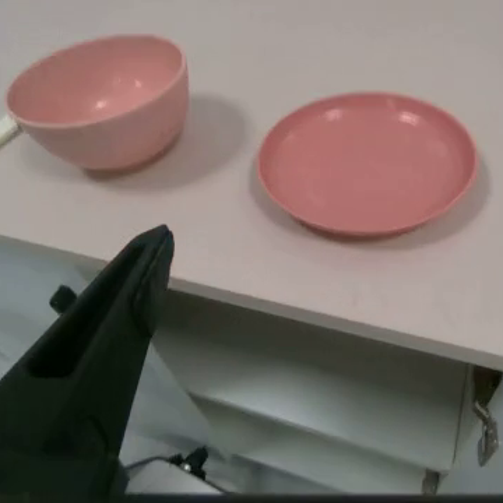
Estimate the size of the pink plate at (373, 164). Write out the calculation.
Real span ≈ 16.6 cm
Edge pixels: (259, 164), (475, 164)
Span in the image = 475 − 259 = 216 px
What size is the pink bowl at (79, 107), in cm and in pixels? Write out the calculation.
Real span ≈ 14.5 cm
Edge pixels: (15, 117), (187, 92)
Span in the image = √((187 − 15)² + (117 − 92)²) = 174 px
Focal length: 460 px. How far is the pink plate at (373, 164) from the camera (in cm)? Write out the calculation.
Distance = focal length × real span / span in the image = 460 × 16.6 / 216 = 35.4 cm
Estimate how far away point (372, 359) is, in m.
0.649
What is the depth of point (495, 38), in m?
0.490
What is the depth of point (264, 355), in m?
0.671
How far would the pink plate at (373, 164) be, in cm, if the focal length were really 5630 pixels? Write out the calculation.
Distance = focal length × real span / span in the image = 5630 × 16.6 / 216 = 432.7 cm
